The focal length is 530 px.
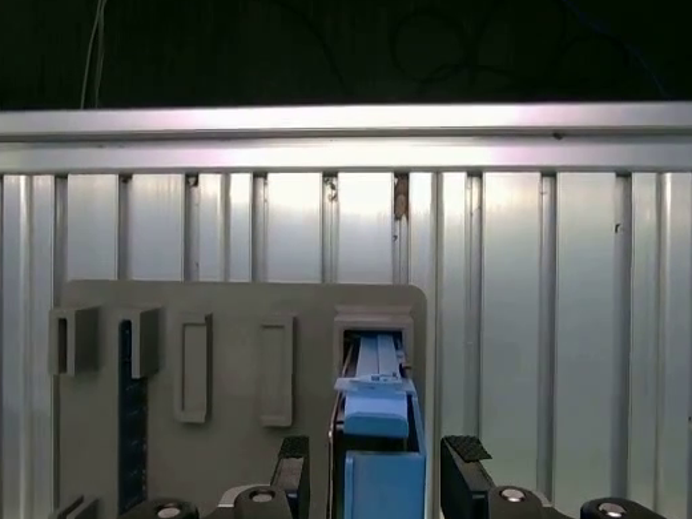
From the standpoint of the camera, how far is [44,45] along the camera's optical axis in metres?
1.140

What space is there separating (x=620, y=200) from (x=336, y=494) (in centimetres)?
23.2

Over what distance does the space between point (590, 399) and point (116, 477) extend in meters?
0.253

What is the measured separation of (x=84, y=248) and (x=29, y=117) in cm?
8.3

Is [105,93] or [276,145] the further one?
[105,93]

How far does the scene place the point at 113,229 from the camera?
30.3cm

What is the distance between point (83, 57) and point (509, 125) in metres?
1.134

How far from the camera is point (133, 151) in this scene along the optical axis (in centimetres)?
30.1

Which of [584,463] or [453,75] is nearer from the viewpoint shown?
[584,463]

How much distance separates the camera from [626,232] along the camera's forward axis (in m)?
0.286

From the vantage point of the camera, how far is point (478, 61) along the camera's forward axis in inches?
42.31

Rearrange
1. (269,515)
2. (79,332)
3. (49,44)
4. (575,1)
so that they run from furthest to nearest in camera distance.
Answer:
(49,44) > (575,1) > (79,332) > (269,515)

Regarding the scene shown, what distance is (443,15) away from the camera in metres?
1.080

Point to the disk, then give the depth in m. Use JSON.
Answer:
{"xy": [379, 499], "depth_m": 0.135}

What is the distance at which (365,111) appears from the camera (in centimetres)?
29.1

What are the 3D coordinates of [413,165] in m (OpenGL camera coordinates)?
(0.037, 0.052, -0.291)

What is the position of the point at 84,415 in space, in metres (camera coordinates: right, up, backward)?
(-0.149, -0.089, -0.299)

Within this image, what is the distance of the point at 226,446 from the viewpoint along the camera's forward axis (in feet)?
0.957
